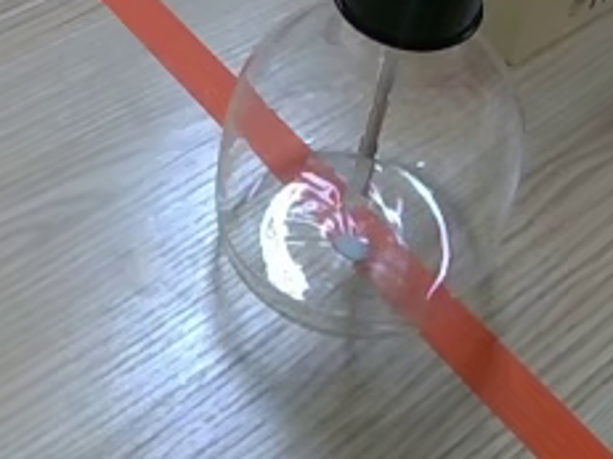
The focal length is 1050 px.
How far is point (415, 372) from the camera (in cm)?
33.2
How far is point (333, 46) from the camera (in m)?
0.288
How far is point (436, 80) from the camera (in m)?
0.281
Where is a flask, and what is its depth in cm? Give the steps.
Location: (396, 115)
Edges: (252, 53), (515, 105)
Apparent size = sqrt((515 - 252)**2 + (105 - 53)**2) = 268 px
Real size ~ 7.9 cm
Distance from the camera = focal length * real size / apparent size = 1050 * 7.9 / 268 = 31.0 cm
